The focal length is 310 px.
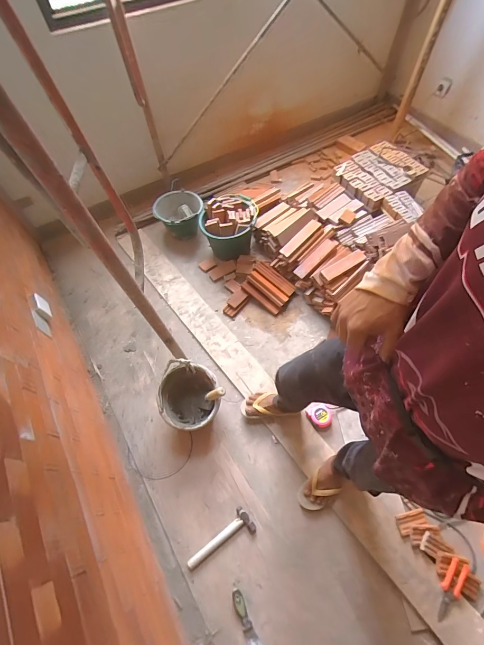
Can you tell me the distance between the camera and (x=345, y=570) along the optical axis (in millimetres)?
1046

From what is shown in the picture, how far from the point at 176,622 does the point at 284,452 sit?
2.041ft

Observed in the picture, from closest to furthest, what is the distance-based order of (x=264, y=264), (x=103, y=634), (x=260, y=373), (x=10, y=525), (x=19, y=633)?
(x=19, y=633)
(x=10, y=525)
(x=103, y=634)
(x=260, y=373)
(x=264, y=264)

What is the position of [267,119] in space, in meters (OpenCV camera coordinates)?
(0.172, -1.365, 2.067)

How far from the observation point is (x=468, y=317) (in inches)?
9.38

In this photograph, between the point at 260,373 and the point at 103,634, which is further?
the point at 260,373

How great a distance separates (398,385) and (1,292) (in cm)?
116.6

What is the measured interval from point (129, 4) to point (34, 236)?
1077 millimetres

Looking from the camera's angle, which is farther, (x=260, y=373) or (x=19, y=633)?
(x=260, y=373)

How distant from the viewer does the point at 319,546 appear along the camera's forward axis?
107.8 centimetres

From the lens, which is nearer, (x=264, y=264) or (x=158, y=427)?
(x=158, y=427)

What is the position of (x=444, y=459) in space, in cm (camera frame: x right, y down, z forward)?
(24.2, 16.4, 36.5)

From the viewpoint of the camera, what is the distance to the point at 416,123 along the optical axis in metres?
2.050

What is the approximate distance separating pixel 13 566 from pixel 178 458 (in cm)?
72.5

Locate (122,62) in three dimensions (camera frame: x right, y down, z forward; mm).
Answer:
(-505, -1098, 1296)

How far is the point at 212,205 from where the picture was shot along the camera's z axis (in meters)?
1.561

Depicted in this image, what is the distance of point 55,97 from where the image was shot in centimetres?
59.6

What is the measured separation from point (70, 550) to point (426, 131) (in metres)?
2.567

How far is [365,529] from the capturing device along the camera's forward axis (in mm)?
1060

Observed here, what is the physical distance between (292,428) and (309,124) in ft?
7.708

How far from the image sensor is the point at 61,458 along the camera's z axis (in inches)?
32.50

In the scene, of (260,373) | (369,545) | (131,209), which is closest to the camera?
(369,545)

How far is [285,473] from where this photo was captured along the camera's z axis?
1.200 m
